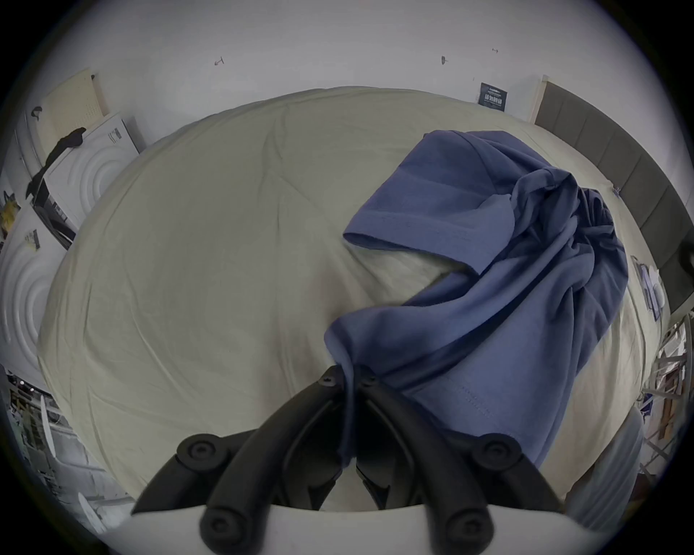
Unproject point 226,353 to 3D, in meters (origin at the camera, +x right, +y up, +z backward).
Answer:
(-0.082, -0.051, -0.119)

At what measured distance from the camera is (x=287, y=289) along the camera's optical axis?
0.457 feet

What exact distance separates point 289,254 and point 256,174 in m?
0.141

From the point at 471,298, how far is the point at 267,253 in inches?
6.34

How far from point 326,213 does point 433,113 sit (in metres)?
0.433

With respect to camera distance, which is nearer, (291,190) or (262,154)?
(291,190)

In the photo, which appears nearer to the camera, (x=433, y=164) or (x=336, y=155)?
(x=433, y=164)

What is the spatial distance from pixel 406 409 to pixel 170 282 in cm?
20.9

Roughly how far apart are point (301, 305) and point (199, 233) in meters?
0.141

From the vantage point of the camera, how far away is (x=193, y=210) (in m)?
0.193

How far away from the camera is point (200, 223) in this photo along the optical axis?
17.9 centimetres

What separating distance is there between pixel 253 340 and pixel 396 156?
0.247 metres

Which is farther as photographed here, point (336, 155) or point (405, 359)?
point (336, 155)

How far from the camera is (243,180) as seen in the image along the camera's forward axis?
0.209 m

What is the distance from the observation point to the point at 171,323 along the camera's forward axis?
12.6 centimetres

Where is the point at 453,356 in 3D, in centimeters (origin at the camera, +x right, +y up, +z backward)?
(7.6, -5.6, -12.8)

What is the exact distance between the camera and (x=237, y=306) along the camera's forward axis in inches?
5.25

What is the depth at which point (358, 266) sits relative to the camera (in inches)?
5.85

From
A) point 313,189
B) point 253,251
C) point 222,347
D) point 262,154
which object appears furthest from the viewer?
point 262,154

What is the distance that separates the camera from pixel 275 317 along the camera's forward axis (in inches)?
5.15

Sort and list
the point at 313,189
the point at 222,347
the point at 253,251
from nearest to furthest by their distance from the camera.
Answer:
the point at 222,347
the point at 253,251
the point at 313,189

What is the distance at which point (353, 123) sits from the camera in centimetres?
28.8

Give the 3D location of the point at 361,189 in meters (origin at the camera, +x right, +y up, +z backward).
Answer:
(0.013, 0.086, -0.187)
